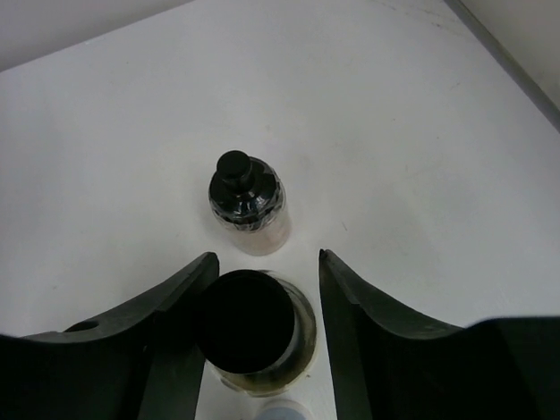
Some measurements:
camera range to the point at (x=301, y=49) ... 464 mm
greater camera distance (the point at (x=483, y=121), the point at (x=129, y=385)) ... The point at (x=483, y=121)
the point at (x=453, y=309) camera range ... 337 mm
